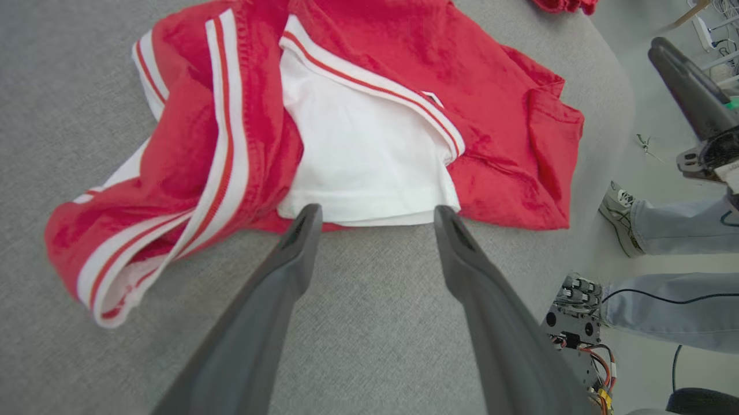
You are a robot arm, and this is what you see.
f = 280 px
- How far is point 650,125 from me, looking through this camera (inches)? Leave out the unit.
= 53.9
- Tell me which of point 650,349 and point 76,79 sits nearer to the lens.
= point 76,79
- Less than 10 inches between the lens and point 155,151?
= yes
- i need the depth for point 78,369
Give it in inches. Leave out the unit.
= 4.9
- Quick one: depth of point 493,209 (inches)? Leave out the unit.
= 8.8
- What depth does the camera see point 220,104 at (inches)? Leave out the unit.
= 5.3
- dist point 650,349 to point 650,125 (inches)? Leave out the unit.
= 42.5
